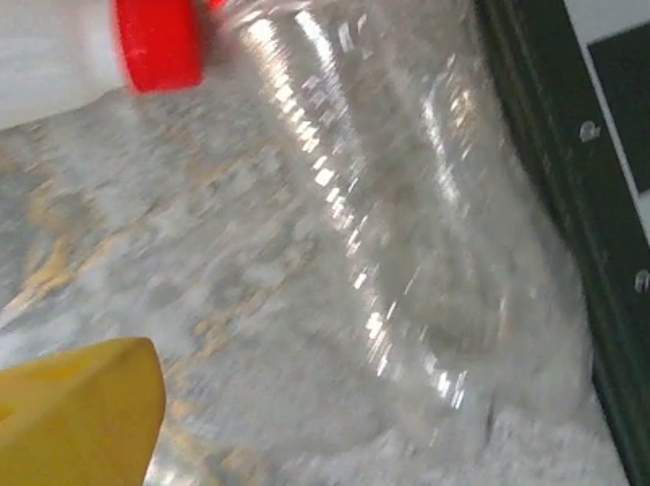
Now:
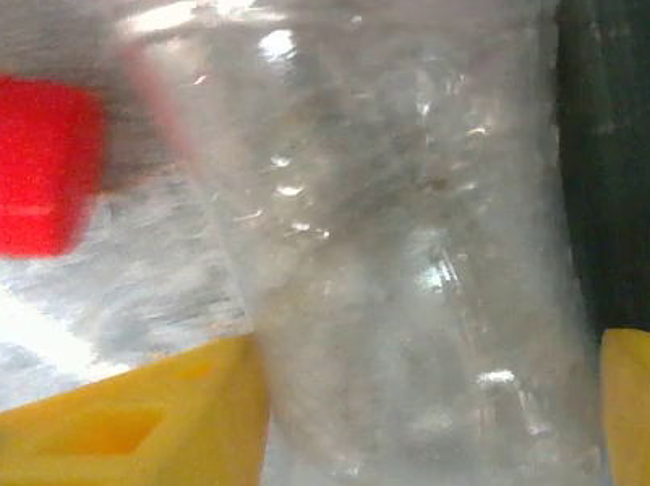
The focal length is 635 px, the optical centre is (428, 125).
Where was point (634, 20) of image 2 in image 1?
[520, 8]
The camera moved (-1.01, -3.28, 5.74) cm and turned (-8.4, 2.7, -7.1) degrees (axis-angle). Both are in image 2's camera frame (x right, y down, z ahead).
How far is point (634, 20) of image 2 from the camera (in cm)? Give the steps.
Same point in image 1: (520, 8)
Lens distortion: small
With the camera's turn undone = (520, 8) rotated by (8.4, -2.7, 7.1) degrees = (513, -79)
Disparity in x = 513 - 634 = -121 px
Pixels from centre = 513 - 428 = 85 px
Depth = (focal length · move right - pixels from centre · move ahead) / disparity = (635 · (-1.01) - 85 · 5.74) / (-121) = (-641.35 - 487.9) / (-121) = -1129.25 / (-121) = 9.3 cm
